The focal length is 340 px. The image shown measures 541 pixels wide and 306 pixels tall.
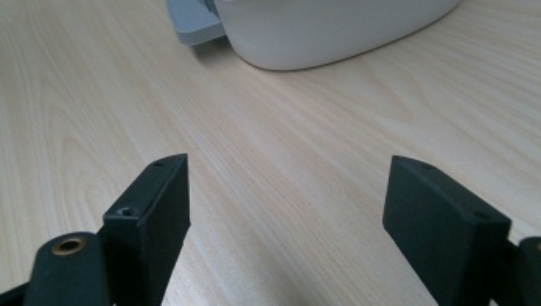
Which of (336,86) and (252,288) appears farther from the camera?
(336,86)

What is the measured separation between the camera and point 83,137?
8.79 inches

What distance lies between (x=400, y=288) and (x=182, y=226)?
9.8cm

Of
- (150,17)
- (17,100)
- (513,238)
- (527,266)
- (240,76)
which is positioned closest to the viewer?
(527,266)

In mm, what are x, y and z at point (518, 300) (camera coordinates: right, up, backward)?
(46, -27, -65)

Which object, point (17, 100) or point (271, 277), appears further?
point (17, 100)

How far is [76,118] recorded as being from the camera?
0.773 feet

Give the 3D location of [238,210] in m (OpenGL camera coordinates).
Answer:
(-0.017, -0.029, -0.173)

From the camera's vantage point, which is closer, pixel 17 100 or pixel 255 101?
pixel 255 101

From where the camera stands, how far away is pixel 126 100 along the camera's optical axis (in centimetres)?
23.8

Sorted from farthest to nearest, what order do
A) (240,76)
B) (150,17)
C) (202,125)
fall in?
(150,17)
(240,76)
(202,125)

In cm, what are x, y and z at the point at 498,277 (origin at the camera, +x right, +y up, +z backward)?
(4.6, -2.5, -7.1)

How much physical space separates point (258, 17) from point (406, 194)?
13.7 cm

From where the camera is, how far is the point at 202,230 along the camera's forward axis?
6.66 inches

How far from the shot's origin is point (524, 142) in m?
0.17

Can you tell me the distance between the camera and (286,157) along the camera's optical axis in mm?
187

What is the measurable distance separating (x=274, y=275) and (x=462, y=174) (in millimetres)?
101

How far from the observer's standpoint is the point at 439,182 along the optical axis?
0.276 ft

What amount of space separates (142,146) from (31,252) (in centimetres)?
8.3

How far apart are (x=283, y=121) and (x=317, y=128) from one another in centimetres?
2.1

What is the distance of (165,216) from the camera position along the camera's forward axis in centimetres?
7.7

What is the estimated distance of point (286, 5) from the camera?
7.08 inches

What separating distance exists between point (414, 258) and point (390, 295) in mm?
59
